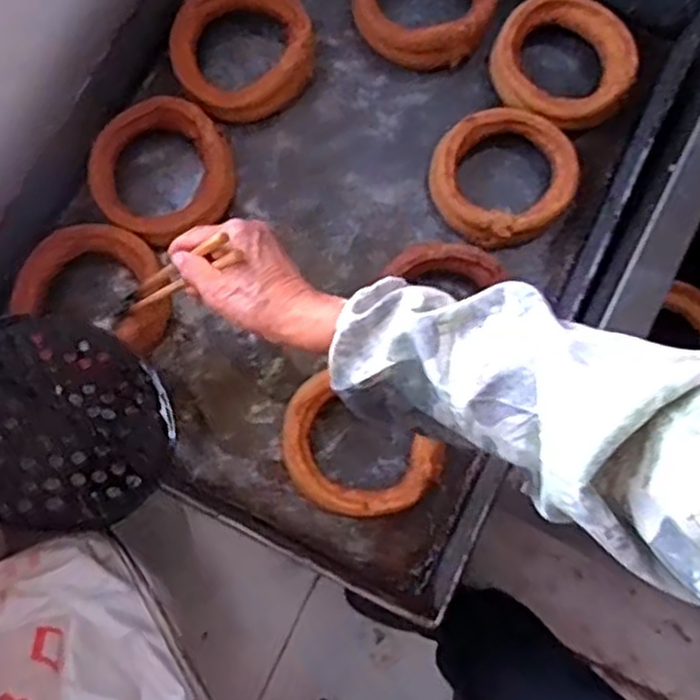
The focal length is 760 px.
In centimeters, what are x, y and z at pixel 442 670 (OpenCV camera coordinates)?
(15.1, 52.6, 131.7)

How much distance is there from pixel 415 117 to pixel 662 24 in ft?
1.033

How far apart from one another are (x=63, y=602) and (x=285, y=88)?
69.6 centimetres

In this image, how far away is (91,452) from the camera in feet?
2.143

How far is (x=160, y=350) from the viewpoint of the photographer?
2.862 feet

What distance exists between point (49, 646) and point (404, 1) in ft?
3.088

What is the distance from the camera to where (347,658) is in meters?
1.371

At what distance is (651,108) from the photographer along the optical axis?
2.903 feet

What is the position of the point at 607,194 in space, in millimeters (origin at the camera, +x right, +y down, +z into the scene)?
(295, -180, 875)

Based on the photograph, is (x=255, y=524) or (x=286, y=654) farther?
(x=286, y=654)

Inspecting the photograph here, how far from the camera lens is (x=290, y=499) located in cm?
86.2

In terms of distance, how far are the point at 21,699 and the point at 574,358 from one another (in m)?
0.972

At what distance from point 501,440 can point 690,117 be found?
475 mm

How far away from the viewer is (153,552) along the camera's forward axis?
4.385ft

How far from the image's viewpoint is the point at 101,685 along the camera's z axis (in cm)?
96.6

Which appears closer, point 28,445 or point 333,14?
point 28,445

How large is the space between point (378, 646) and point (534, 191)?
2.802ft

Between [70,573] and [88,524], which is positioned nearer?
[88,524]

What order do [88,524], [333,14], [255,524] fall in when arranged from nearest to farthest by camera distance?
[88,524]
[255,524]
[333,14]

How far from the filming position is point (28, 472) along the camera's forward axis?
616mm

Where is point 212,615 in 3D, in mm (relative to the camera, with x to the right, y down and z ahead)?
(-243, 463, 1362)

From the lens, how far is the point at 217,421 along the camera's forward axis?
872 mm

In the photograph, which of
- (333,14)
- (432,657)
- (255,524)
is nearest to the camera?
(255,524)
